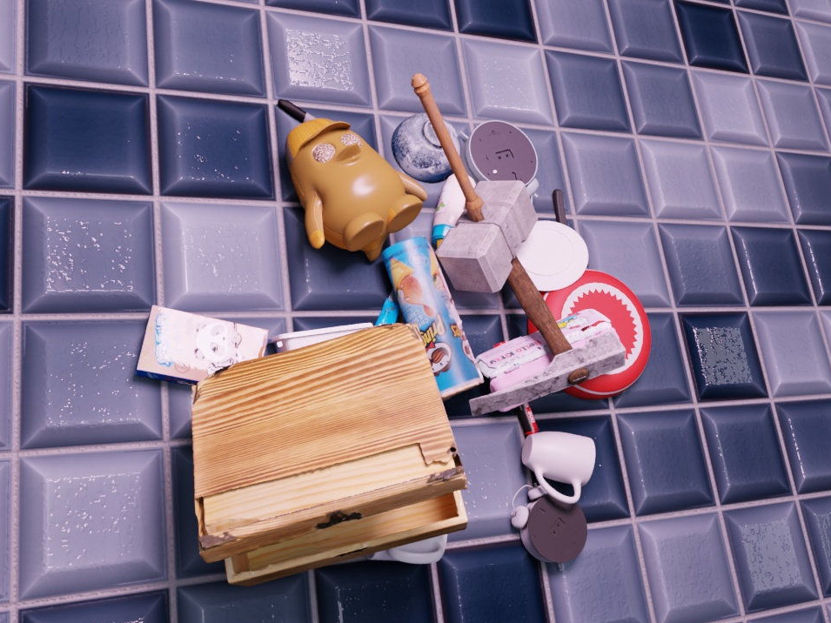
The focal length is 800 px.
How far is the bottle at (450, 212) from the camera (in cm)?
121.9
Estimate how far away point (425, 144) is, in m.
1.22
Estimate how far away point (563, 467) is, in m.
1.10
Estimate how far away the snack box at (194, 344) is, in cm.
102.4
